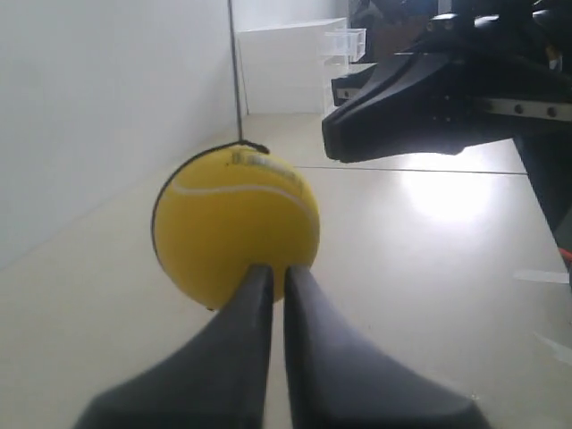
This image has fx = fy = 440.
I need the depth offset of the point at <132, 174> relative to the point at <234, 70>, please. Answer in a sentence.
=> That's about -12.9 inches.
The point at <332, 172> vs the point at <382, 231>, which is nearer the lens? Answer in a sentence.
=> The point at <382, 231> is in front.
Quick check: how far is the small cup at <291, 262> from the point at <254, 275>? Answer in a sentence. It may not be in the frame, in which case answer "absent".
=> absent
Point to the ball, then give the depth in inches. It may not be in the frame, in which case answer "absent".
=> <234, 222>, 5.0 inches
